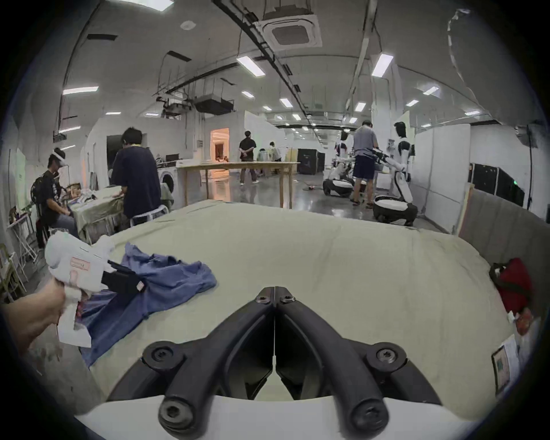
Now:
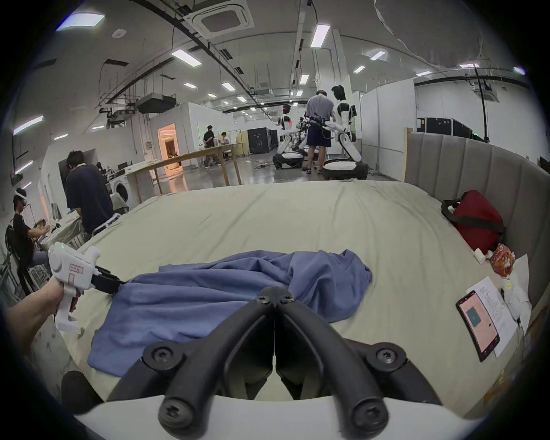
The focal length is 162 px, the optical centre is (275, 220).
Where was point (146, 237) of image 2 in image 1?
[212, 253]
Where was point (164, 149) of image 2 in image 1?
[214, 150]
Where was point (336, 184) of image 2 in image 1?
[403, 231]
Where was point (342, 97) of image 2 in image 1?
[403, 134]
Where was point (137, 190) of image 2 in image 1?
[184, 185]
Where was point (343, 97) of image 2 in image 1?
[404, 134]
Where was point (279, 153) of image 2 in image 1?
[330, 180]
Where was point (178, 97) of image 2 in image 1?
[235, 103]
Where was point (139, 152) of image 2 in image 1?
[189, 148]
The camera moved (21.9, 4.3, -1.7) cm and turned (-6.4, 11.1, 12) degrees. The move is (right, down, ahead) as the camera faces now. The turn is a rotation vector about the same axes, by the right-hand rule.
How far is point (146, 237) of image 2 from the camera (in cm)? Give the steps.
Same point in image 1: (212, 253)
Lens distortion: too large to triangulate
Depth by eye ≈ 52.5 cm
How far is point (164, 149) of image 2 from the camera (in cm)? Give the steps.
Same point in image 1: (214, 150)
Lens distortion: too large to triangulate
Depth by eye ≈ 597.3 cm
